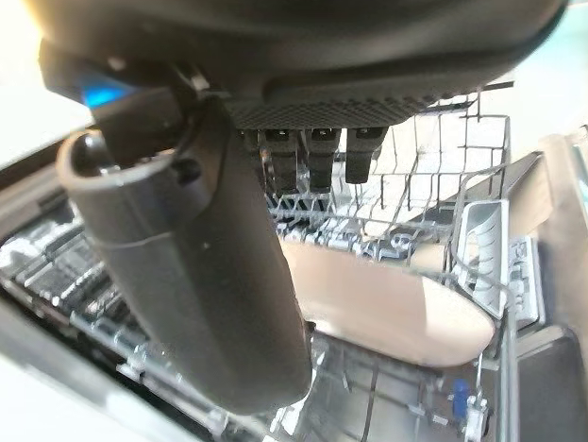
Query: what is distance of the spot at pixel <228, 388> to the camera
Answer in millimeters. Number only.
Result: 80
Query: How far apart are the spot at pixel <167, 165> and the spot at pixel <228, 388> in real space, point to point (millimeters)? Number only.
Result: 66
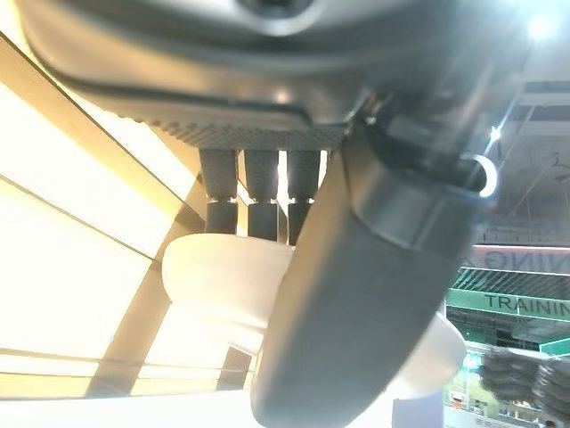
Query: what is distance of the spot at pixel <280, 113> to the camera
Answer in millimeters. Number only.
Result: 57
Query: How far apart are the spot at pixel <246, 289> and the spot at pixel <280, 113> in real space, point to point (millimeters)? Number only.
Result: 61
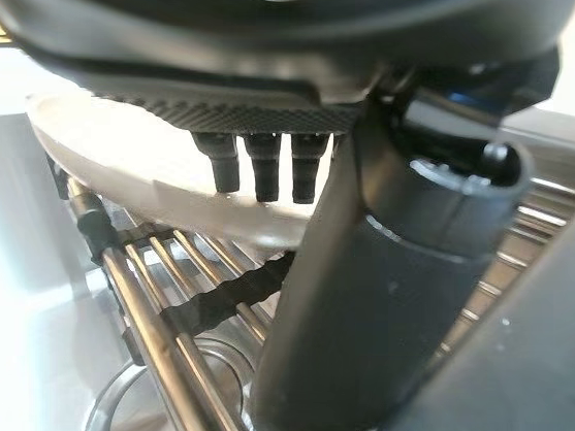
Query: what is distance of the spot at pixel <315, 312> to the camera
Answer in millimeters. Number only.
Result: 71
Query: How far apart are the spot at pixel <443, 168> and the spot at pixel <315, 312> in real space, point to point (millimeters)? Number only.
Result: 40
